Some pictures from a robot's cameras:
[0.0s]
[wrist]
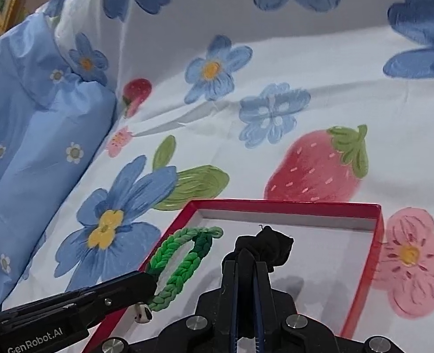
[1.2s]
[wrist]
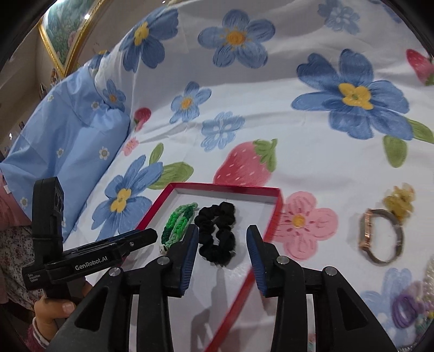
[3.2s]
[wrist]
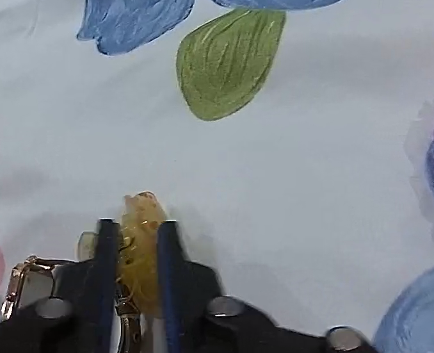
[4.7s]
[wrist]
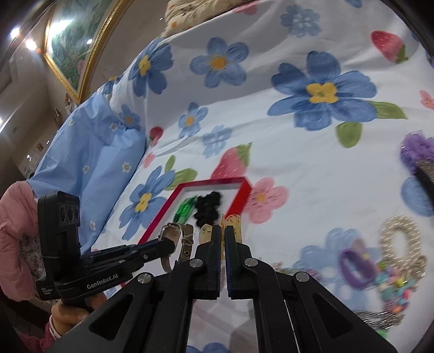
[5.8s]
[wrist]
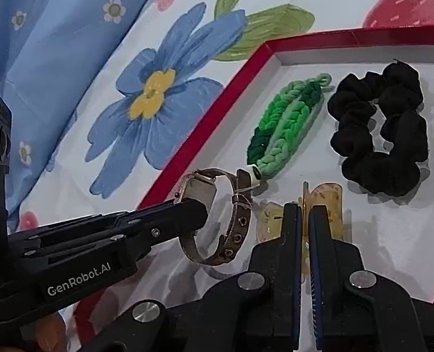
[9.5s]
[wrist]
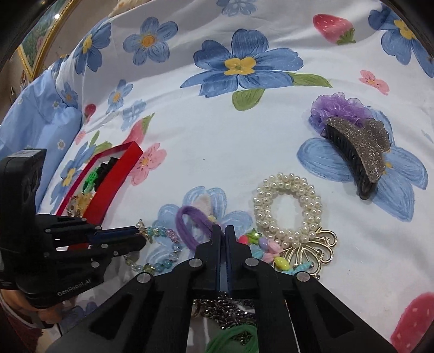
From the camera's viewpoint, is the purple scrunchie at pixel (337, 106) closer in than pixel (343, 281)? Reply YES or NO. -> NO
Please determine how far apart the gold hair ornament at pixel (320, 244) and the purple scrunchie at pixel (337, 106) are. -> 15.5 cm
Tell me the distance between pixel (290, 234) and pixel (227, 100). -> 22.5 cm
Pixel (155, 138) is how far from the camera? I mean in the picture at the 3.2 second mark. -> 17.9 cm
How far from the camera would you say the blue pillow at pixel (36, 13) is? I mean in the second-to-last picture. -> 64.4 cm
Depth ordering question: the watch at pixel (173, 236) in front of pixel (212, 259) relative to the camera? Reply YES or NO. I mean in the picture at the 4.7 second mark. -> NO
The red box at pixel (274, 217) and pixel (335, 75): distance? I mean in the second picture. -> 35.2 cm
